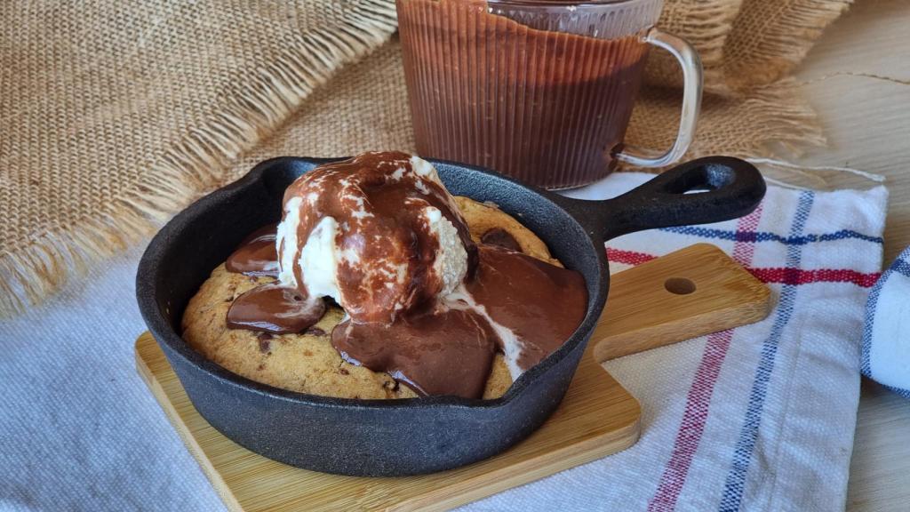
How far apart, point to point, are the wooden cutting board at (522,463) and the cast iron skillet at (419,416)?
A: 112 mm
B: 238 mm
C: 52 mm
C
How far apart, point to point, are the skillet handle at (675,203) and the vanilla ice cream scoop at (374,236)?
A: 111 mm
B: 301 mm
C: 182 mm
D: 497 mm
A
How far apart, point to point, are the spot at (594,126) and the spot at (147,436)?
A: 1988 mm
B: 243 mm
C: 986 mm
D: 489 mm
B
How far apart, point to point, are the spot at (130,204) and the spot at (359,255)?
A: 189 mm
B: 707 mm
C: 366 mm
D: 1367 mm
A
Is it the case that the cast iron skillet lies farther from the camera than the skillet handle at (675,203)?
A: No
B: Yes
A
